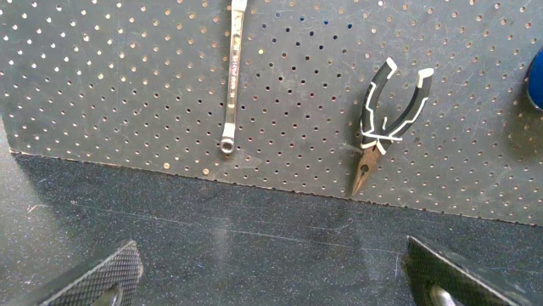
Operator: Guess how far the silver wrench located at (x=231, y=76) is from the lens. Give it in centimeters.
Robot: 31 centimeters.
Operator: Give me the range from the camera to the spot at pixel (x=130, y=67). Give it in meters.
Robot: 0.32 meters.
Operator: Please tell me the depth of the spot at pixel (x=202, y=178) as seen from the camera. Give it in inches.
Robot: 15 inches.
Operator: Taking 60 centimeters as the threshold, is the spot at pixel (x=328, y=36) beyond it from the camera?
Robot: No.
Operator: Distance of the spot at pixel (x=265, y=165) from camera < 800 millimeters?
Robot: Yes.
